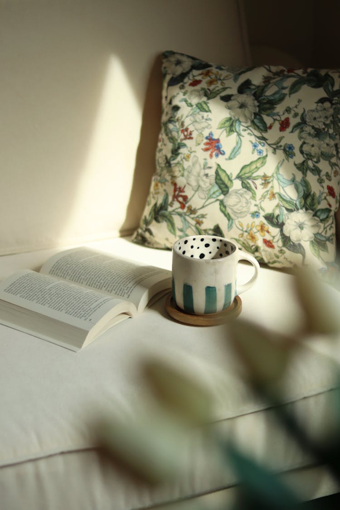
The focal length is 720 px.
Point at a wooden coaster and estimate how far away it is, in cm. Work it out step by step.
Pixel: (205, 317)
Endpoints: (167, 311), (238, 313)
Span in pixels = √((238 - 167)² + (313 - 311)²) = 71 px
Real span ≈ 9.7 cm
Distance = focal length · real span / span in pixels = 720 · 9.7 / 71 = 98.4 cm
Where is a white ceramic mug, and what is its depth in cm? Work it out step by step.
Pixel: (207, 274)
Endpoints: (174, 300), (237, 248)
Span in pixels = √((237 - 174)² + (300 - 248)²) = 82 px
Real span ≈ 10.9 cm
Distance = focal length · real span / span in pixels = 720 · 10.9 / 82 = 95.7 cm
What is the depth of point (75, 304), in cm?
96.3
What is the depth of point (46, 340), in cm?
93.8
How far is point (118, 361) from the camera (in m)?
0.89
